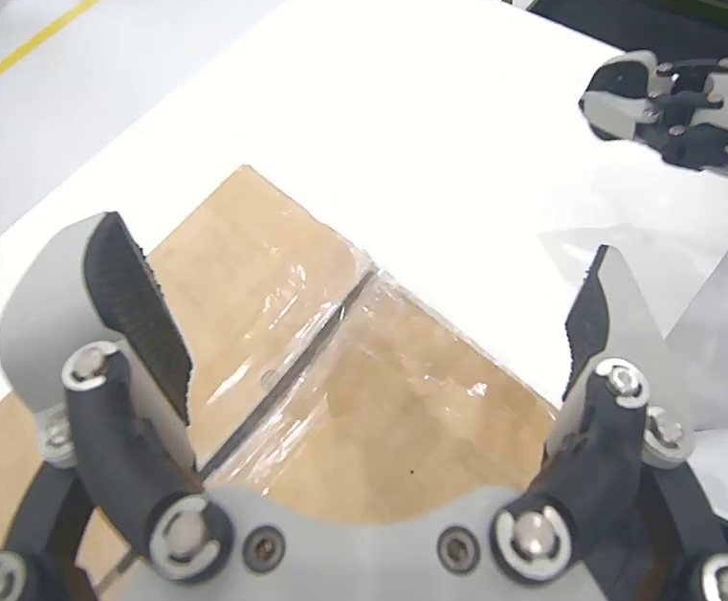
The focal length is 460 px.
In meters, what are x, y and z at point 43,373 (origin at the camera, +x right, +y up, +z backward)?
(-0.061, -0.014, -0.088)

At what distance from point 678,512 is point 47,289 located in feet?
0.403

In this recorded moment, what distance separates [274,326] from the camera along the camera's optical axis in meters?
0.242

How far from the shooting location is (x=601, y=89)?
29.3 cm

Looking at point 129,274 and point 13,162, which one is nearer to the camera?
point 129,274

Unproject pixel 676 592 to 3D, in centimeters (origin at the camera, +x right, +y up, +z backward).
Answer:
(4.7, -4.4, -7.2)

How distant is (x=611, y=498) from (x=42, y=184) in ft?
5.784

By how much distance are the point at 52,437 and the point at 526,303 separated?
359 millimetres

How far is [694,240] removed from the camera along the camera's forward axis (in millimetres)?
368

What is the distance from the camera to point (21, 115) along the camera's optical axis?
5.086ft

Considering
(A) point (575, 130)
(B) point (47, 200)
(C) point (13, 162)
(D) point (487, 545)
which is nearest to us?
(D) point (487, 545)

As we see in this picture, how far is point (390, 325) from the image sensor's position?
228 mm

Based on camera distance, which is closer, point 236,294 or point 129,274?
point 129,274

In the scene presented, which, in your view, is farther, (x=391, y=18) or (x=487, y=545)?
(x=391, y=18)

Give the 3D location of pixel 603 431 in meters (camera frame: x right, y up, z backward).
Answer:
(0.040, -0.022, -0.080)

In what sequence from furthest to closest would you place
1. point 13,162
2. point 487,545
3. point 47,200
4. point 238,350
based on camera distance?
point 13,162 → point 47,200 → point 238,350 → point 487,545

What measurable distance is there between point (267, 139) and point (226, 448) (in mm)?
373

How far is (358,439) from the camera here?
0.216 meters

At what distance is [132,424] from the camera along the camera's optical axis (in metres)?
0.079

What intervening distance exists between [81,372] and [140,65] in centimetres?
184.4

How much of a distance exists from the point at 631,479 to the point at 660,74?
0.988ft

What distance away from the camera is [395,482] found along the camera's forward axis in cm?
20.8

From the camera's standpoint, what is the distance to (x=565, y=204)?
0.405m
